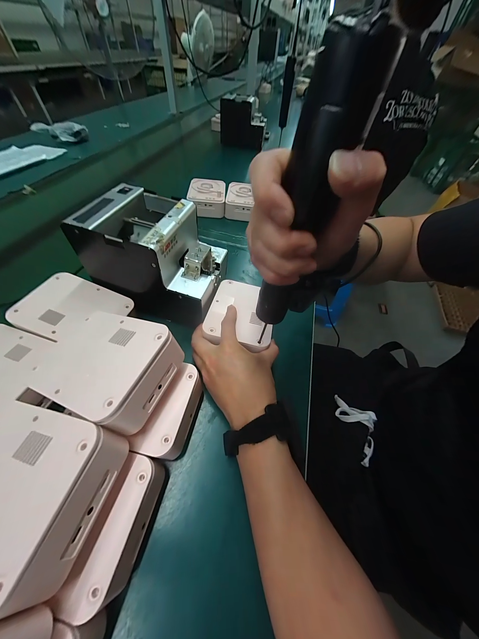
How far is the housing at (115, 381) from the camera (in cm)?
22.3
